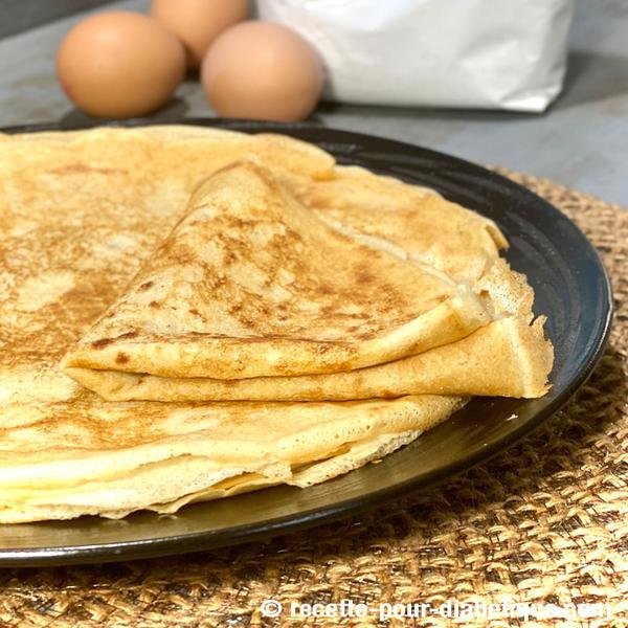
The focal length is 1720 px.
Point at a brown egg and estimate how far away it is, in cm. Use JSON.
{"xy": [119, 65], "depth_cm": 78.2}
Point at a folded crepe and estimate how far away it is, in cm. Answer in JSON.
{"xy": [306, 312], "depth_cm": 47.4}
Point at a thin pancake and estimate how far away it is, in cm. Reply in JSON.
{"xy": [381, 380], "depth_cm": 43.6}
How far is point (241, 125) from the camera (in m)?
0.618
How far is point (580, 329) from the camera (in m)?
0.474
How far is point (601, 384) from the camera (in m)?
0.510
